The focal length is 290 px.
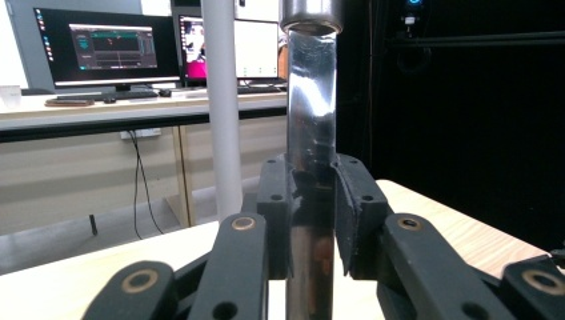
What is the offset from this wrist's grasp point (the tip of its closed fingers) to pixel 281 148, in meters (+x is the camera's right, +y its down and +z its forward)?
(-0.013, -0.073, 1.668)

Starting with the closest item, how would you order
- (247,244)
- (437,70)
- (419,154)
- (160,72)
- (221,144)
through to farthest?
1. (247,244)
2. (221,144)
3. (437,70)
4. (419,154)
5. (160,72)

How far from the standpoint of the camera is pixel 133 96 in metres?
1.447

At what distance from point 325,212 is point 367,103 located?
1.425m

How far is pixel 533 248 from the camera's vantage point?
0.475 meters

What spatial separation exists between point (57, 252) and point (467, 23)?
6.795ft

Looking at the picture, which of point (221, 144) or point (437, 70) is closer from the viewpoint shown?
point (221, 144)

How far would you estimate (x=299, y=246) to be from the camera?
3.82 inches

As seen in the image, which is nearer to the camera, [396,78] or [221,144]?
[221,144]

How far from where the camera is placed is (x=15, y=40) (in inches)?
119.80

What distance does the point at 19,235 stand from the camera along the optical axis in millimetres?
1507

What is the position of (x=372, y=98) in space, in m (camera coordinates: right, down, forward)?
(0.443, -0.302, 1.416)

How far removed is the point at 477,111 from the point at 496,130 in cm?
10.1

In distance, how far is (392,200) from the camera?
63.0 centimetres

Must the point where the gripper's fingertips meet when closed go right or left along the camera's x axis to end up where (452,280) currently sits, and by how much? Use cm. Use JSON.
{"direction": "right", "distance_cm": 2.1}

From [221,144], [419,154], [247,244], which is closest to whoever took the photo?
[247,244]

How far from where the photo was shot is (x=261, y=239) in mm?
66

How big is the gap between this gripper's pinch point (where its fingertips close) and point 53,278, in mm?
471

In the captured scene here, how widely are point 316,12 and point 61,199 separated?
148.6cm

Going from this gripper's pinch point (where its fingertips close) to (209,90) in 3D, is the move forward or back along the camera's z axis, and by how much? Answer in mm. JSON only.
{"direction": "forward", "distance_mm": 65}

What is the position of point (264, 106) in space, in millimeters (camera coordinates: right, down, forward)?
(-77, -231, 1249)

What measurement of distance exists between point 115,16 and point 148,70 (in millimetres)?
277

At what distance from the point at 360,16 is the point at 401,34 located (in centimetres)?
20.4

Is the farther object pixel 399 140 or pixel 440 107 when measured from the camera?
pixel 399 140

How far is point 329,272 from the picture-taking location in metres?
0.101

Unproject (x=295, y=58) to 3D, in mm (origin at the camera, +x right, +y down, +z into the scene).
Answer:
(4, -34, 96)

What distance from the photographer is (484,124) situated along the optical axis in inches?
44.21
